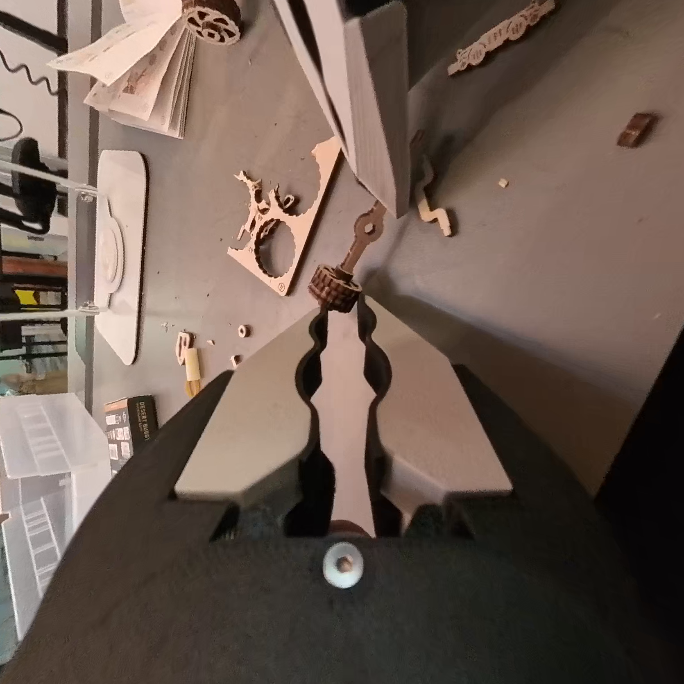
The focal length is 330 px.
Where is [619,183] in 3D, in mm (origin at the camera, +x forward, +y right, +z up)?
(90, 78, 44)

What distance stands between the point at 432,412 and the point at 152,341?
335 millimetres

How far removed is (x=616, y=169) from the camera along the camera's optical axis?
91 millimetres

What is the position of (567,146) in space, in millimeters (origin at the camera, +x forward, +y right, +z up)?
(98, 68, 59)

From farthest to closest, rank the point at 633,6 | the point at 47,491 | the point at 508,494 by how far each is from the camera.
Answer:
the point at 47,491, the point at 633,6, the point at 508,494

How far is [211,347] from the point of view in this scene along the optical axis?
25.5 cm

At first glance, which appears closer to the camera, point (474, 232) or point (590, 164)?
point (590, 164)

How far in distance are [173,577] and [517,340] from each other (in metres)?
0.110

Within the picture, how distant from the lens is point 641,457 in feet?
0.301

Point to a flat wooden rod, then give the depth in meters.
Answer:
(363, 236), 0.133 meters

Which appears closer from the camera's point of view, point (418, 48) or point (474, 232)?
point (418, 48)

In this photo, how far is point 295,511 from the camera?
0.163 metres

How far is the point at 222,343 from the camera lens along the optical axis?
24.2 centimetres

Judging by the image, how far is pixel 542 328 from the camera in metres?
0.105

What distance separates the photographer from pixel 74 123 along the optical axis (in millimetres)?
492

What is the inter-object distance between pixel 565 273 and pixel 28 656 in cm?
13.9

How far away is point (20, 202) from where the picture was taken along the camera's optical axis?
190.8cm

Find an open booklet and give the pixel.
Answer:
(144, 83)

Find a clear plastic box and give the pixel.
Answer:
(46, 454)

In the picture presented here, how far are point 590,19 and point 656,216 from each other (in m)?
0.060
